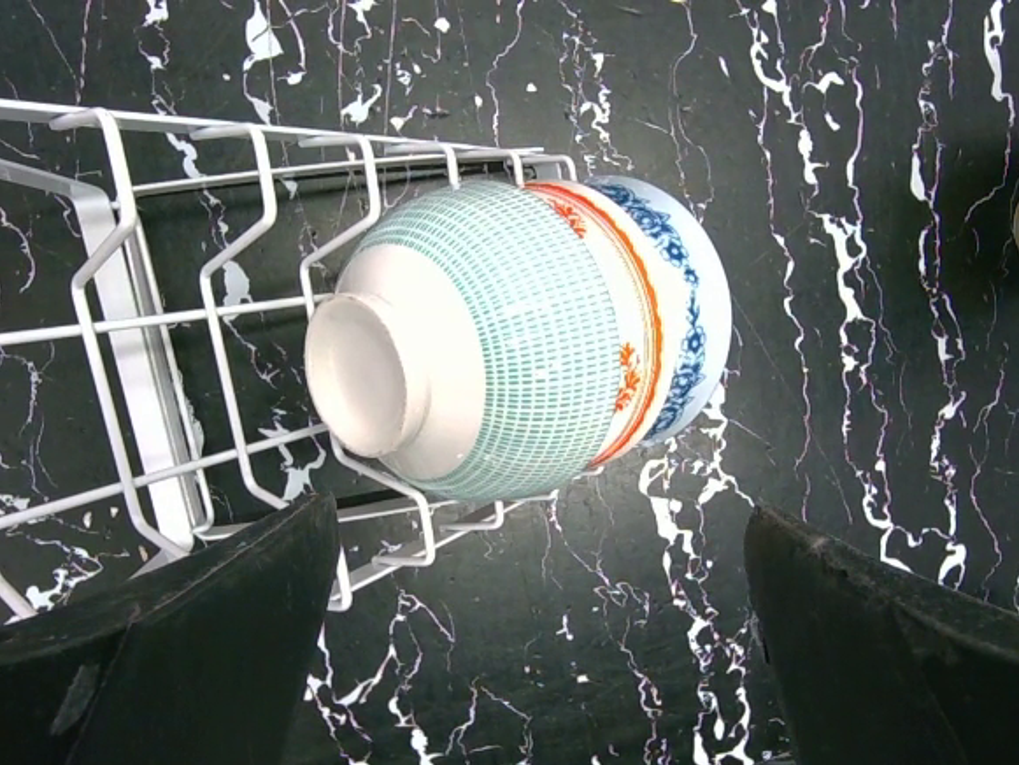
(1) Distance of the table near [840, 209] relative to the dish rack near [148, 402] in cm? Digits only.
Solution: 36.4
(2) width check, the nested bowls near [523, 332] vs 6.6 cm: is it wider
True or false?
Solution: True.
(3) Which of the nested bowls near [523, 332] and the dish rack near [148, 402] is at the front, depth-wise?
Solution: nested bowls
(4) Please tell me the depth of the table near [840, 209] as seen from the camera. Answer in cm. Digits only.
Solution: 37.9
